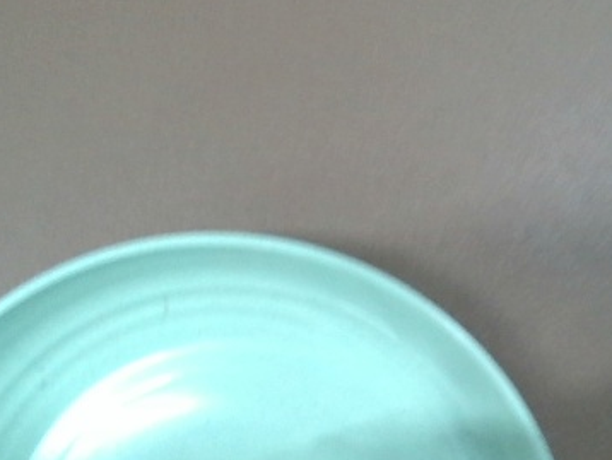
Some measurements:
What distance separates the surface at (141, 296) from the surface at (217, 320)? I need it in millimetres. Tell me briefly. The distance of the surface at (141, 296) from the surface at (217, 320) is about 23 mm.
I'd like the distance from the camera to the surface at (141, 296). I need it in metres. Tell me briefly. The surface at (141, 296) is at a depth of 0.196 m.
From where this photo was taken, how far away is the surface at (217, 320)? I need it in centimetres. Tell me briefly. In camera coordinates, the surface at (217, 320) has a depth of 20.0 cm.
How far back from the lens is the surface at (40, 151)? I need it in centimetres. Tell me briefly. In this image, the depth of the surface at (40, 151) is roughly 21.7 cm.
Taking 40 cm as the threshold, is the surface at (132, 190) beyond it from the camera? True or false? false
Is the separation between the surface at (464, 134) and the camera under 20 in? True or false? true
